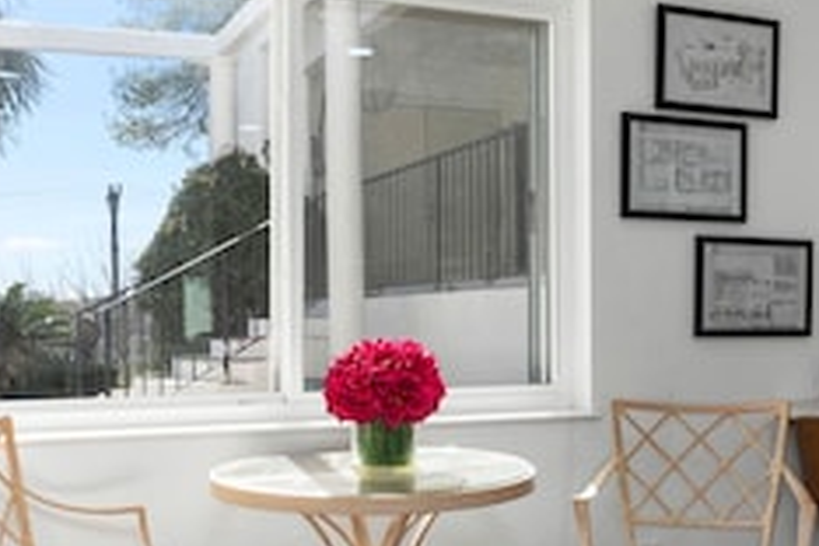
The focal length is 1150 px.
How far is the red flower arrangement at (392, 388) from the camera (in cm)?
278.5
